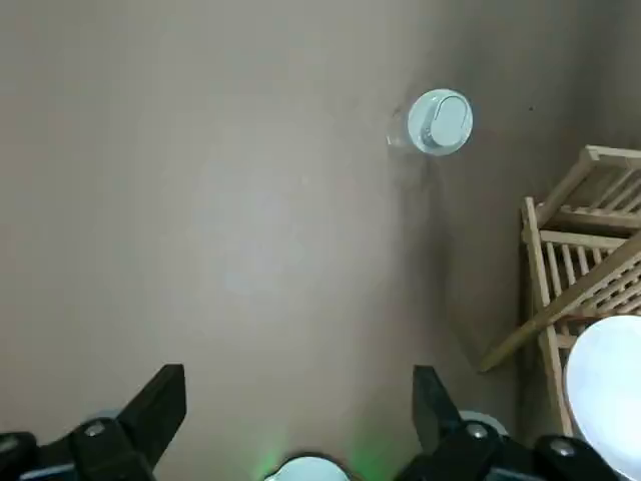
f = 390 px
Question: Give the depth of the surface at (70,396) relative to the camera. Report lengths in inches. Leave out the unit.
Answer: 28.3

Question: Depth reading at the surface at (533,175) in inches? Leave out the unit.
Answer: 22.9

Question: I want the one farther from the camera, the surface at (570,281) or the surface at (418,466).
Answer: surface at (570,281)

Question: Tell me how far it is between the surface at (418,466) and the surface at (533,175). Report lengths in inches. Leave out the unit.
Answer: 23.9

Question: Work out how far the surface at (383,152) is from the camera's viewpoint. Report lengths in inches. Leave out the unit.
Answer: 23.1

Question: the surface at (403,303) or the surface at (450,62) nearer to camera
Answer: surface at (450,62)

Question: need distance the surface at (403,303) to the surface at (450,62)
Report lengths in inches. Leave out the unit.
Answer: 14.6

Question: Please compute the straight-line distance between the surface at (70,396) and the surface at (383,152). Report lengths in inches. Leave out the unit.
Answer: 28.1

